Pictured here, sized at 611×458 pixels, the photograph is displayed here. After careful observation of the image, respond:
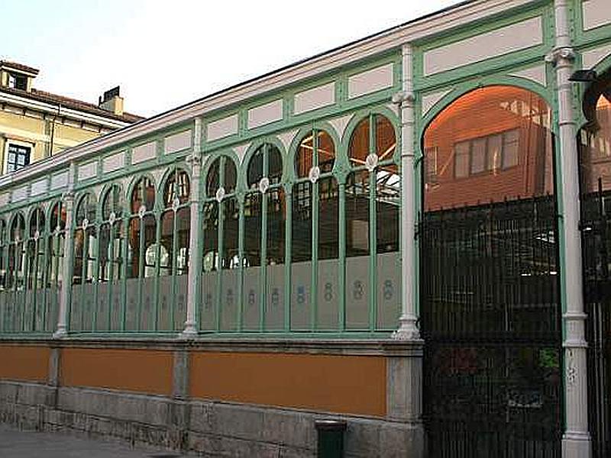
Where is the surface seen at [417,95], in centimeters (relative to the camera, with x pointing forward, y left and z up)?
(1277, -173, 207)

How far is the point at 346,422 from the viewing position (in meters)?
12.6

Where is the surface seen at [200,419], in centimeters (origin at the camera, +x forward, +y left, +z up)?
(1535, 195, -354)

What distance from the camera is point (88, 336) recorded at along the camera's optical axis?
19.1m

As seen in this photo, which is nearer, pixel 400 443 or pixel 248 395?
pixel 400 443

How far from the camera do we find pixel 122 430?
1719 cm

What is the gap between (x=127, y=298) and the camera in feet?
59.2

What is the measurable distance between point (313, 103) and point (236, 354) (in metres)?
4.73

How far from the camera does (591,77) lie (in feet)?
34.9

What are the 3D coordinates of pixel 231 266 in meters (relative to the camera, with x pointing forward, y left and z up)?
(15.60, 1.41, -0.71)

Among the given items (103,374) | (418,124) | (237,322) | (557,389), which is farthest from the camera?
(103,374)

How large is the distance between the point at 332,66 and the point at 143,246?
641 cm

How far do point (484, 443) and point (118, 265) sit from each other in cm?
1014

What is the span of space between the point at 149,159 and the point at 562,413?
10980 mm

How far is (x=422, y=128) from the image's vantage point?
1266 cm

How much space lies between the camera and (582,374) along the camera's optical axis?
1022cm

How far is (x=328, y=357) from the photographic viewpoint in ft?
43.4

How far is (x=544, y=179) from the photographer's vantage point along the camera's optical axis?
1118 cm

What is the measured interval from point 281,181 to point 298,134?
2.93 feet

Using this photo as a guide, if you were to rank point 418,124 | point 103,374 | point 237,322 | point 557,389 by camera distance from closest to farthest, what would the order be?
point 557,389, point 418,124, point 237,322, point 103,374

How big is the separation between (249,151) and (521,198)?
5.99m

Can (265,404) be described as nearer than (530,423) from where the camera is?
No

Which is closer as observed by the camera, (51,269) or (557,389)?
(557,389)
